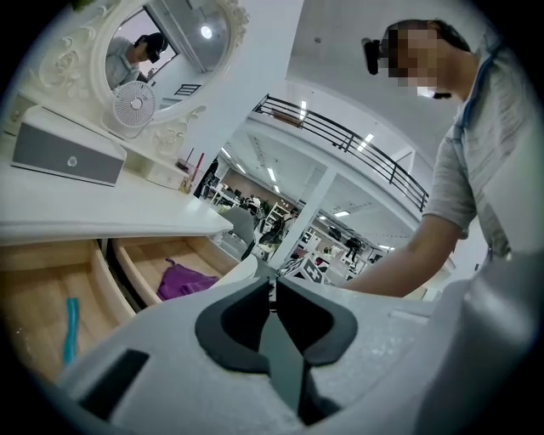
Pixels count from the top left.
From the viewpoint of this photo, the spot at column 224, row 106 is 0.6m away.
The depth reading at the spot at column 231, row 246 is 1.2m.
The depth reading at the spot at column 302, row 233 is 2.5m.
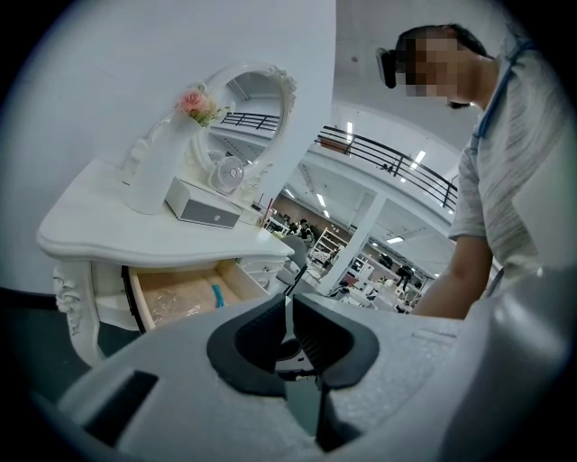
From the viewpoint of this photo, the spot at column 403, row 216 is 2.6m away.
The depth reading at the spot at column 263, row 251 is 0.5m.
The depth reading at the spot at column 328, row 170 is 3.0m.
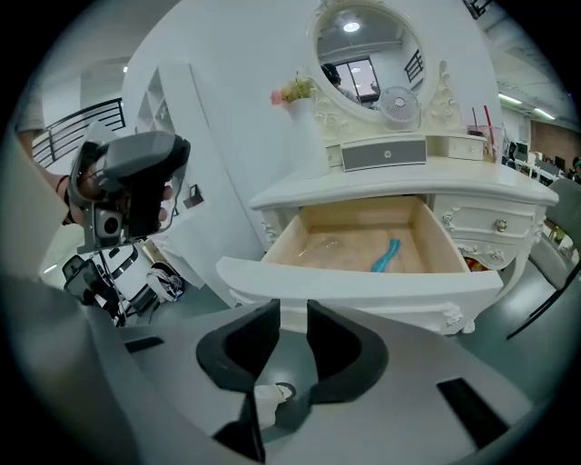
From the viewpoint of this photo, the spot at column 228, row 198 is 1.0m away.
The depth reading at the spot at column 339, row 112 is 0.5m.
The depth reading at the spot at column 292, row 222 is 0.3m.
